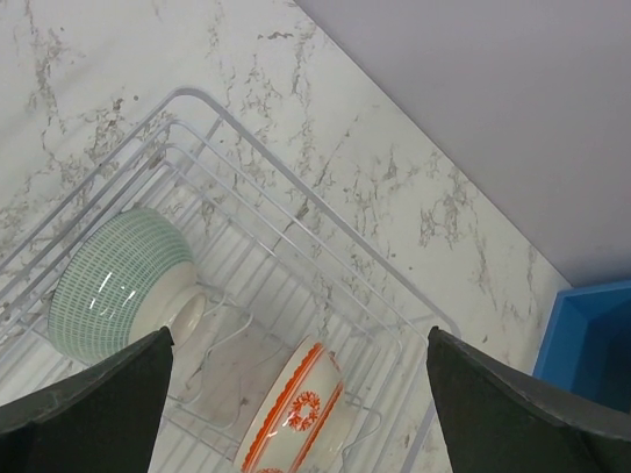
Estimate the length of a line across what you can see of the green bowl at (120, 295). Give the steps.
Real size: about 8.7 cm
Opposite edges: (52, 300), (194, 266)
Size in the image = sqrt((194 - 52)^2 + (300 - 266)^2) = 146 px
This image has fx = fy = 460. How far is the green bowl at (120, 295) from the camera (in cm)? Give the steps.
Depth = focal length * real size / size in the image = 460 * 8.7 / 146 = 27.4 cm
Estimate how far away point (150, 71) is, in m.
0.42
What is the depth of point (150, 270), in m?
0.27
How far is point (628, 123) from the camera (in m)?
0.45
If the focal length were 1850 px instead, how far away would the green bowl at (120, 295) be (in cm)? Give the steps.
Depth = focal length * real size / size in the image = 1850 * 8.7 / 146 = 110.2 cm
